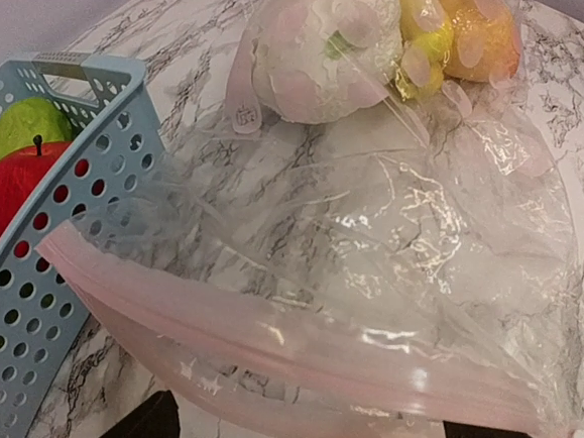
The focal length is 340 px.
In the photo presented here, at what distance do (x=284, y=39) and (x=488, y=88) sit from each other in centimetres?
17.8

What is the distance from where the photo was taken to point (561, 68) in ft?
0.81

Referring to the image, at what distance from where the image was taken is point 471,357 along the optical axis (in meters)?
0.14

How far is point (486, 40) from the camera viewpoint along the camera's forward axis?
180 mm

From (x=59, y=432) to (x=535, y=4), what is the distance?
664mm

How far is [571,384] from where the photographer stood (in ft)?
0.39

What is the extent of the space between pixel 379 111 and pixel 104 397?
24.6 centimetres

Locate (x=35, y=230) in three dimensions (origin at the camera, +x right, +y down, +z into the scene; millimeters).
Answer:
(-109, 4, 117)

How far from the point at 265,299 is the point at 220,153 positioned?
0.10 meters

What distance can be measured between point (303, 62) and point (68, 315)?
0.18 m

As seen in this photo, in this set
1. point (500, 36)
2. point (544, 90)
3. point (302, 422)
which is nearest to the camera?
point (302, 422)

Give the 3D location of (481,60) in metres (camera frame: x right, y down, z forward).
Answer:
(0.124, -0.107, 0.186)

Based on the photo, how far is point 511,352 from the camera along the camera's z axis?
135 mm

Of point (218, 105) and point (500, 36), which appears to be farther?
point (218, 105)

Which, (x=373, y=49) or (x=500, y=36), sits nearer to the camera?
(x=373, y=49)

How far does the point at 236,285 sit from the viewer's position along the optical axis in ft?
0.56

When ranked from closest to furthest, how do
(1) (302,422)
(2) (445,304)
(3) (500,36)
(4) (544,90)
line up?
(1) (302,422) → (2) (445,304) → (3) (500,36) → (4) (544,90)

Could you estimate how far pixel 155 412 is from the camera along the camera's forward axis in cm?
7.9

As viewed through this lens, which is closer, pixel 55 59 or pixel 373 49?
pixel 373 49

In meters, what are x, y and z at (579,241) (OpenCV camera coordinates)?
(0.177, 0.012, 0.158)

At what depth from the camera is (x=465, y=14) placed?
176mm

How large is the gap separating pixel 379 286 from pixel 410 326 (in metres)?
0.03

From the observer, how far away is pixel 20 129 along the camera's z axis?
0.17 m
